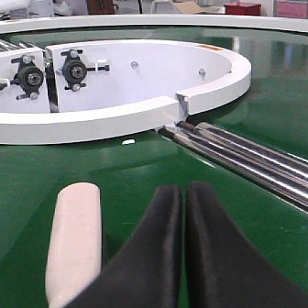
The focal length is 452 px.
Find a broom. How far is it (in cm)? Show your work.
Pixel: (74, 247)
Edge pixels: (49, 249), (101, 251)
Span in pixels = √((101 − 49)² + (251 − 249)²) = 52 px
Actual span ≈ 4.0 cm
Distance = focal length × actual span / span in pixels = 452 × 4.0 / 52 = 34.8 cm
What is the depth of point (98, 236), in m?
0.34
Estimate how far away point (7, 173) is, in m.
0.56
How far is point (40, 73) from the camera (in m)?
1.07
